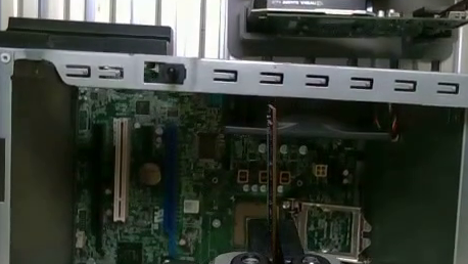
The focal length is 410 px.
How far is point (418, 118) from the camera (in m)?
0.266
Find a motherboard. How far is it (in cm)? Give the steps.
Pixel: (173, 183)
Opposite edges: (75, 195), (357, 206)
Span in the image = √((357 − 75)² + (206 − 195)²) = 282 px
Real span ≈ 24.9 cm
Distance = focal length × real span / span in the image = 410 × 24.9 / 282 = 36.2 cm
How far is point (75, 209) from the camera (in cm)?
35.0
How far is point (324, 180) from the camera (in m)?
0.361
